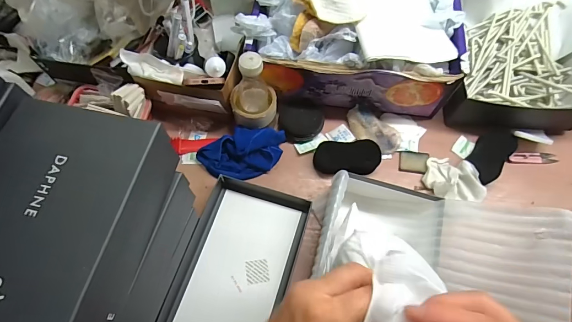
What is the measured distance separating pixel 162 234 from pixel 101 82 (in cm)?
38.6

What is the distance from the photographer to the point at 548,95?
70.3cm

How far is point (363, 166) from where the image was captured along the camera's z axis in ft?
2.172

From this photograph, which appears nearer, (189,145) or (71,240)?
(71,240)

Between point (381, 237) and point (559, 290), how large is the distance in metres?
0.251

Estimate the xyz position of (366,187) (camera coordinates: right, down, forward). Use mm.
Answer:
(142, 46, 596)

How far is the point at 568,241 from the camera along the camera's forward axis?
416mm

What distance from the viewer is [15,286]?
0.326 meters

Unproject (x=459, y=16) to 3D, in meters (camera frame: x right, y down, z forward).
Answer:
(0.321, -0.267, 0.625)

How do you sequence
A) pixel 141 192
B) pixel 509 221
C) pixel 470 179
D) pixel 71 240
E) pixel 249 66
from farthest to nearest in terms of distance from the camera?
pixel 470 179 > pixel 249 66 > pixel 509 221 > pixel 141 192 > pixel 71 240

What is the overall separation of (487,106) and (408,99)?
16.2 centimetres

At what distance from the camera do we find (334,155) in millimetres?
670

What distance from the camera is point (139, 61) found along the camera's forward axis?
2.112 feet

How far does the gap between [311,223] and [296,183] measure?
8.6 cm

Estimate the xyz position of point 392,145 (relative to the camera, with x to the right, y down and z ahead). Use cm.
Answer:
(21.6, -3.1, 68.4)

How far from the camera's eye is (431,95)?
64.3 cm

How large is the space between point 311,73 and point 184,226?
35.6 cm

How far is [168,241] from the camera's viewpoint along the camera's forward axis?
48.8 cm

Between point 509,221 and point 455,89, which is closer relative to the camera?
point 509,221

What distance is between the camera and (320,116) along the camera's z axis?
2.287 feet

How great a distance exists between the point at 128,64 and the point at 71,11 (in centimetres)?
17.9

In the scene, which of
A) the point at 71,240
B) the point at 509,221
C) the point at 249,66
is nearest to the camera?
the point at 71,240

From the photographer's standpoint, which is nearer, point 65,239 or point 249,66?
point 65,239
